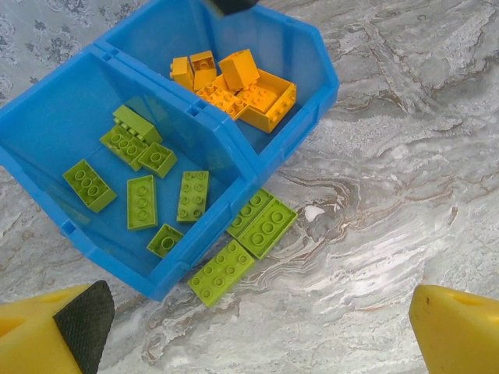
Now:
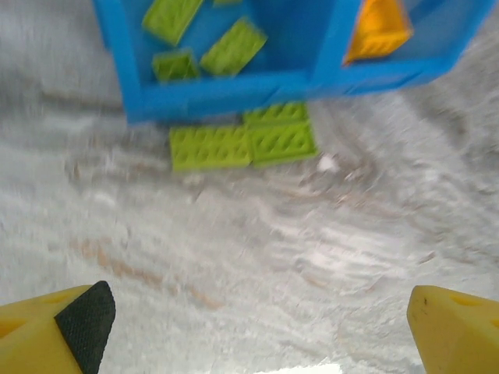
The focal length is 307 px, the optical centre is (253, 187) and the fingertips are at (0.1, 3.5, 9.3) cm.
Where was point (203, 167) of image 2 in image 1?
[225, 288]
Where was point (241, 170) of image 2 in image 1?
[254, 267]
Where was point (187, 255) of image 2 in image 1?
[260, 360]
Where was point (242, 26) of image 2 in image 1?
[187, 177]
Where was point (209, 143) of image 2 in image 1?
[217, 269]
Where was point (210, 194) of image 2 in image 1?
[246, 301]
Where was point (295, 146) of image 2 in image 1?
[278, 221]
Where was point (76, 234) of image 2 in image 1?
out of view
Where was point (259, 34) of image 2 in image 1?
[201, 173]
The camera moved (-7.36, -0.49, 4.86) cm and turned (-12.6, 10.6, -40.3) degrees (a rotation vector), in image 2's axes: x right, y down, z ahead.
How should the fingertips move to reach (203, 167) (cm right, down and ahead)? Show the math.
Match in image 1: (225, 288)
Lens distortion: small
Without the rotation = (225, 288) rotated by (12.6, -10.6, 40.3) degrees = (135, 164)
Disparity in x = 135 − 203 = -68 px
Pixels from centre = 135 − 253 = -118 px
Depth = (focal length × move right − pixels from centre × move ahead) / disparity = (307 × (-7.36) − (-118) × 4.86) / (-68) = (-2259.52 − (-573.48)) / (-68) = -1686.04 / (-68) = 24.8 cm
Right of the camera = (x − centre x) × depth / focal length = (203 − 253) × 24.8 / 307 = -4.0 cm
Down from the camera = (y − centre y) × depth / focal length = (167 − 187) × 24.8 / 307 = -1.6 cm
Offset = (right, down, depth) − fingertips = (-4.0, -1.6, 24.8) − (0.1, 3.5, 9.3) = (-4.1, -5.1, 15.5) cm
If I closed now, would that point be between the fingertips? no
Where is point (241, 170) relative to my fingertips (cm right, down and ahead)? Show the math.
Match in image 1: (254, 267)
Lens distortion: small
Without the rotation = (254, 267) rotated by (12.6, -10.6, 40.3) degrees = (172, 167)
Disparity in x = 172 − 241 = -69 px
Pixels from centre = 172 − 253 = -81 px
Depth = (focal length × move right − pixels from centre × move ahead) / disparity = (307 × (-7.36) − (-81) × 4.86) / (-69) = (-2259.52 − (-393.66)) / (-69) = -1865.86 / (-69) = 27.0 cm
Right of the camera = (x − centre x) × depth / focal length = (241 − 253) × 27.0 / 307 = -1.1 cm
Down from the camera = (y − centre y) × depth / focal length = (170 − 187) × 27.0 / 307 = -1.5 cm
Offset = (right, down, depth) − fingertips = (-1.1, -1.5, 27.0) − (0.1, 3.5, 9.3) = (-1.2, -5.0, 17.7) cm
If I closed now, would that point be between the fingertips? no
